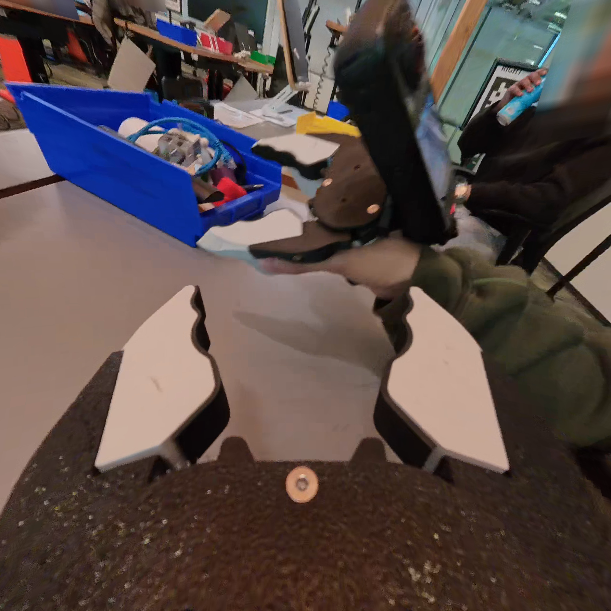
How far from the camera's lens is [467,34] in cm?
269.6

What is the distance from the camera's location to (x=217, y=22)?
2.670 meters

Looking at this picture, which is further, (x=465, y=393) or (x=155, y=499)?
(x=465, y=393)

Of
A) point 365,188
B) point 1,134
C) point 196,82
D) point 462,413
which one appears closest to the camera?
point 462,413

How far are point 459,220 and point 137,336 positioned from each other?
1.179 meters

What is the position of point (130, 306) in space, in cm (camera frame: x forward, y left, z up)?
(26.0, 17.5, -0.1)

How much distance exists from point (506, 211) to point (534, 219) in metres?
0.095

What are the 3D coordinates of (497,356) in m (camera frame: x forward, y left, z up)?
(0.199, -0.145, -0.039)

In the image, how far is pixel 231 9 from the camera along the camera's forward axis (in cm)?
417.2

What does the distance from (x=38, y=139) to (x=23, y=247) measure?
192 mm

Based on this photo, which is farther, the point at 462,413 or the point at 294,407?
the point at 294,407

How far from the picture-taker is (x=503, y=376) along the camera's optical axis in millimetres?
76

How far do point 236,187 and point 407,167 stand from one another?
30.7cm

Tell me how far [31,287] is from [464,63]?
7207mm

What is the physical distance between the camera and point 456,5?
13.995 ft

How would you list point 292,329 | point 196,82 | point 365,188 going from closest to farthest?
point 365,188 → point 292,329 → point 196,82

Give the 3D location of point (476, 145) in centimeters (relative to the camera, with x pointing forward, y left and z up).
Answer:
(102.8, -66.8, 63.0)

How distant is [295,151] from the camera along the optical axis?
21.4 cm

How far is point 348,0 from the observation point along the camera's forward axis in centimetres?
445.7

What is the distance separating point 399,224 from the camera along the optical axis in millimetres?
171

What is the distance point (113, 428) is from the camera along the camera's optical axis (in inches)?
2.45

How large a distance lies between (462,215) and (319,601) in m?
1.216

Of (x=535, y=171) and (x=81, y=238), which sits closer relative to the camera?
(x=81, y=238)
